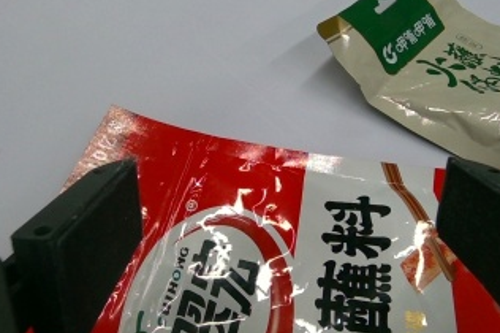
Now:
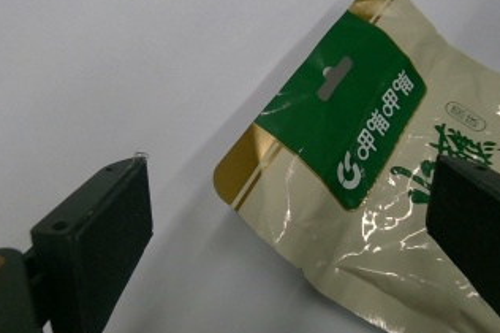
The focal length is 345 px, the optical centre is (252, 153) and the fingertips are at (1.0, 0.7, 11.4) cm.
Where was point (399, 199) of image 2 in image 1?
[421, 73]
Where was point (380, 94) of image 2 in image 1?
[413, 22]
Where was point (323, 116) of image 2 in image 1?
[377, 21]
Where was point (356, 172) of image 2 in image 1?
[394, 56]
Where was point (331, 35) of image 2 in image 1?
out of view
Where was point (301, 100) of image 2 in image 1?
[364, 10]
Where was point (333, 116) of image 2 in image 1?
[382, 23]
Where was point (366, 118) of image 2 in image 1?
[403, 31]
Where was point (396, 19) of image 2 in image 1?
out of view
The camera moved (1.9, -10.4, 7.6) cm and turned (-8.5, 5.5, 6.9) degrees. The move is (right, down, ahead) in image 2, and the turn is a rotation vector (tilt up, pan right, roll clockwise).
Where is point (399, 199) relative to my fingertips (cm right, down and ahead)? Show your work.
In image 1: (421, 73)
Lens distortion: small
Corrected for the turn = (421, 73) rotated by (8.5, -5.5, -6.9) degrees = (375, 3)
Parallax in y = 3 - 199 = -196 px
Pixels from centre = 3 - 153 = -150 px
Depth = (focal length * move down - pixels from centre * move ahead) / parallax = (345 * (-10.4) - (-150) * 7.6) / (-196) = (-3588 - (-1140)) / (-196) = -2448 / (-196) = 12.5 cm
Right of the camera = (x - centre x) * depth / focal length = (399 - 252) * 12.5 / 345 = 5.3 cm
Down from the camera = (y - centre y) * depth / focal length = (199 - 153) * 12.5 / 345 = 1.7 cm
From the fingertips = (right, down, depth) - fingertips = (5.3, 1.7, 12.5) - (1.0, 0.7, 11.4) = (4.3, 1.0, 1.1) cm
Would closing now pinch that exact spot? maybe
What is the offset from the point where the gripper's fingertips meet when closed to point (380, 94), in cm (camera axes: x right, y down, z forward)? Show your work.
In image 1: (413, 22)
Lens distortion: small
Corrected for the turn = (413, 22) rotated by (8.5, -5.5, -6.9) degrees = (364, -52)
Parallax in y = -52 - 94 = -146 px
Pixels from centre = -52 - 153 = -205 px
Depth = (focal length * move down - pixels from centre * move ahead) / parallax = (345 * (-10.4) - (-205) * 7.6) / (-146) = (-3588 - (-1558)) / (-146) = -2030 / (-146) = 13.9 cm
Right of the camera = (x - centre x) * depth / focal length = (380 - 252) * 13.9 / 345 = 5.2 cm
Down from the camera = (y - centre y) * depth / focal length = (94 - 153) * 13.9 / 345 = -2.4 cm
From the fingertips = (right, down, depth) - fingertips = (5.2, -2.4, 13.9) - (1.0, 0.7, 11.4) = (4.2, -3.1, 2.5) cm
Would closing now pinch that exact spot? no
